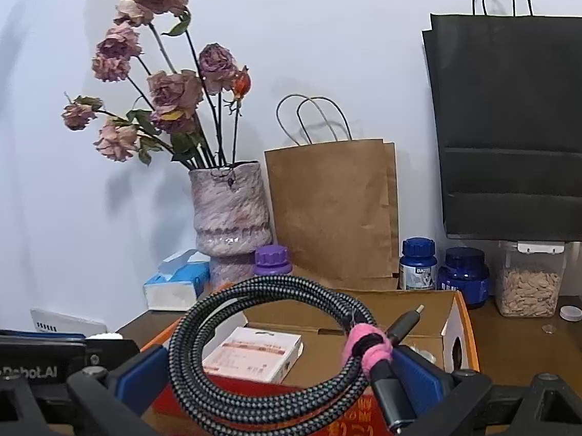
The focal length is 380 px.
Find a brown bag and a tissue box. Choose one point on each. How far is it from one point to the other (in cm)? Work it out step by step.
Brown bag: at (334, 199), depth ≈ 57.8 cm
Tissue box: at (175, 289), depth ≈ 63.8 cm
Offset in the image plane ≈ 30.1 cm
Depth offset = 63.8 − 57.8 = 6.0 cm
Distance = √(offset in the image plane² + depth offset²) = √(30.1² + 6.0²) = 30.7 cm
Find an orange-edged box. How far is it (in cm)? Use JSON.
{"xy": [323, 354], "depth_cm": 47.1}
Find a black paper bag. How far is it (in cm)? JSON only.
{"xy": [516, 85], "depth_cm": 40.2}
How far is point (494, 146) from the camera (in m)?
0.437
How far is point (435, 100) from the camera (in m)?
0.482
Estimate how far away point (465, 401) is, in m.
0.073
